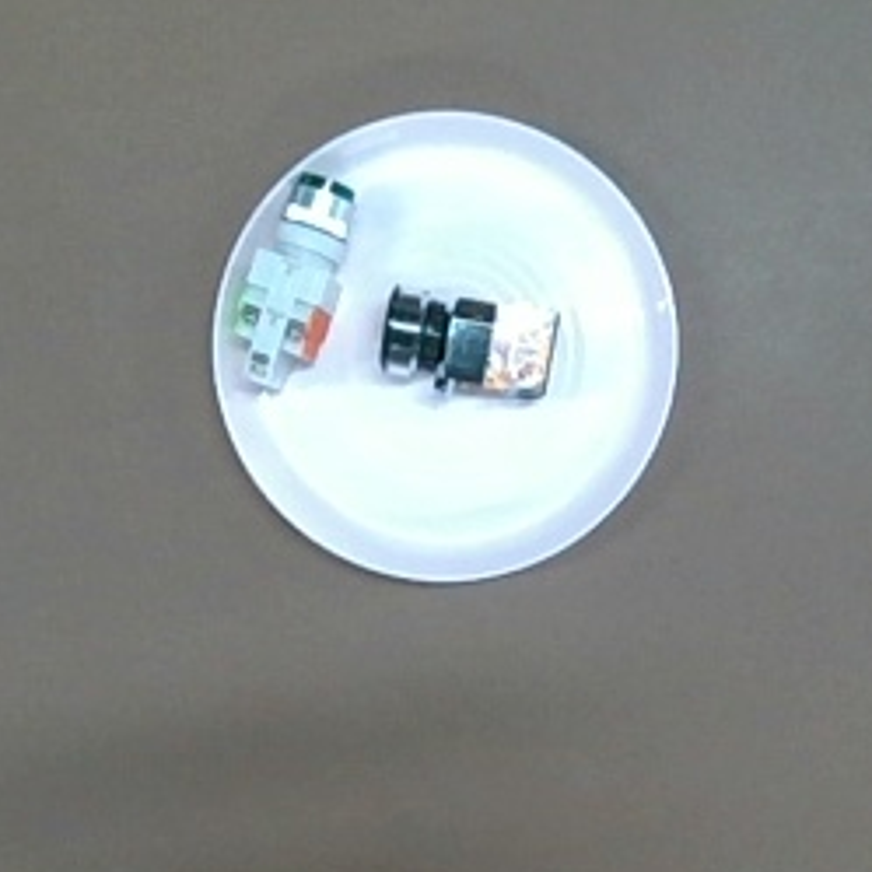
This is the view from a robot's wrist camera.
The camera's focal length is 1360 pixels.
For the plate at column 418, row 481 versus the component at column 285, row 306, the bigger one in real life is the plate.
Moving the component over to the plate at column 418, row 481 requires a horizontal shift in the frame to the right.
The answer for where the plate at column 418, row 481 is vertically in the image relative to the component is down.
